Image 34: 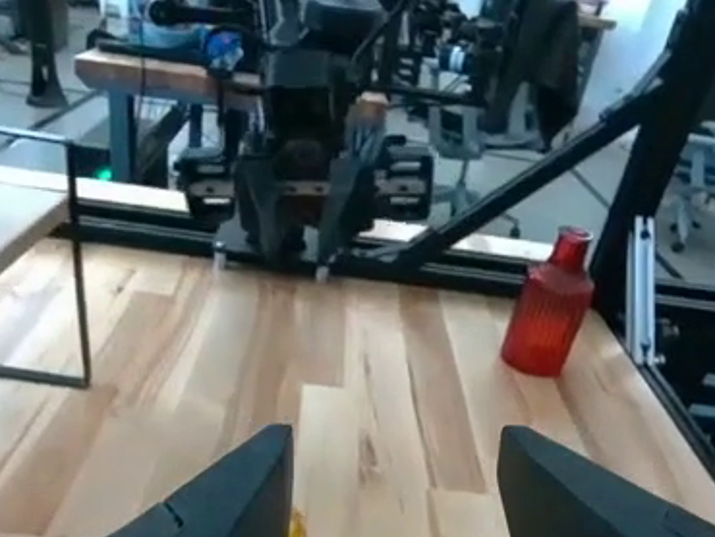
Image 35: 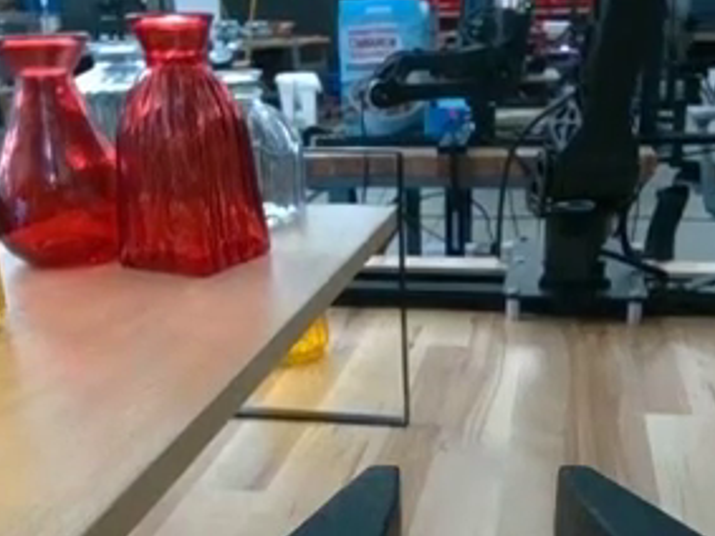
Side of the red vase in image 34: right.
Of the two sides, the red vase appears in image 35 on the left.
